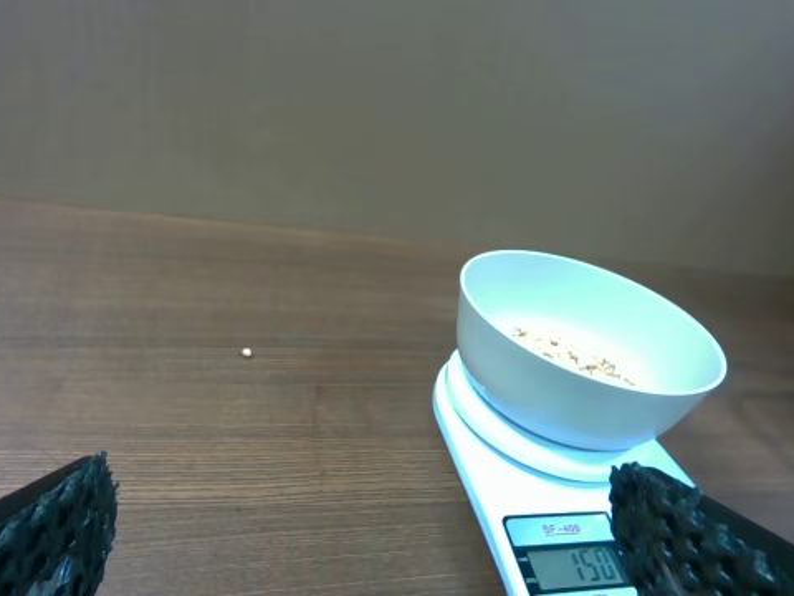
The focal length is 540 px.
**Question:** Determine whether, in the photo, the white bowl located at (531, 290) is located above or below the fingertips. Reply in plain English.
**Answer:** In the photo, the white bowl located at (531, 290) is above the fingertips.

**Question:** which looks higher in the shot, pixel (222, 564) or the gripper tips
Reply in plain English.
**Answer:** In the shot, the gripper tips appear higher than pixel (222, 564).

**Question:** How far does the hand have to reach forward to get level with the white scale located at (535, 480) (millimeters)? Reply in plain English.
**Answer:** The along-axis distance from the fingertips to the white scale works out to 164 mm.

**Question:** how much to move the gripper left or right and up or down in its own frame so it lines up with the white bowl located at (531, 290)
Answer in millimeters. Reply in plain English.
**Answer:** Aligning the claw with the white bowl located at (531, 290) in the gripper's frame takes 120 mm right and 106 mm down.

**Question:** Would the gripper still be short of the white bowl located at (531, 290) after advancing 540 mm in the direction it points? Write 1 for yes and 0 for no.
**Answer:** 0

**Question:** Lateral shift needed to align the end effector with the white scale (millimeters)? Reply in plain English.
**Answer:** The lateral move that lines the hand up with the white scale is 93 mm right.

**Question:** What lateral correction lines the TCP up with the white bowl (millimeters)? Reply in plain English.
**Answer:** For the fingers to line up with the white bowl, the hand should shift 120 mm right.

